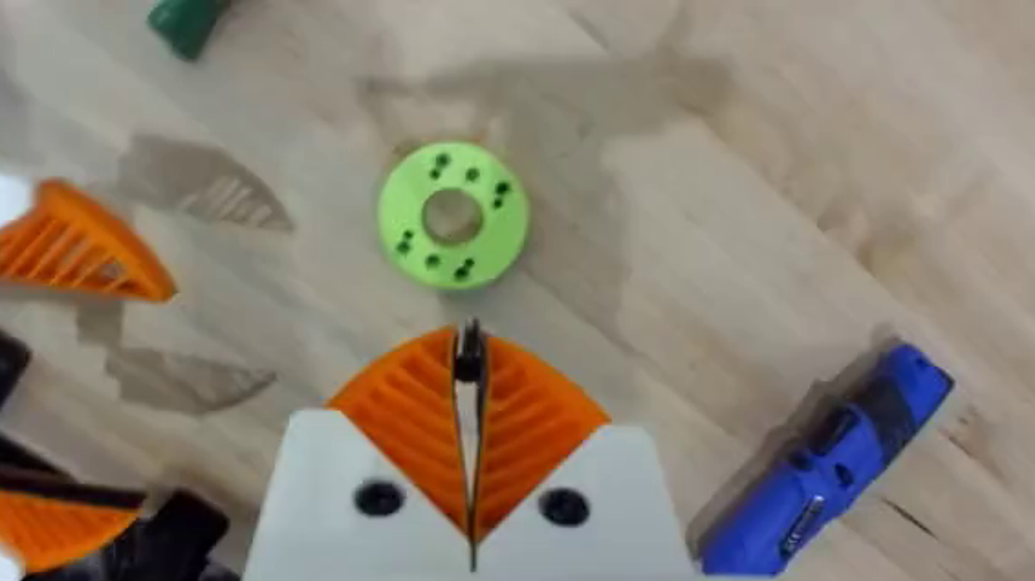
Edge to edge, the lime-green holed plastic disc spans 3.5 in.
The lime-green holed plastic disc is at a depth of 15.3 in.
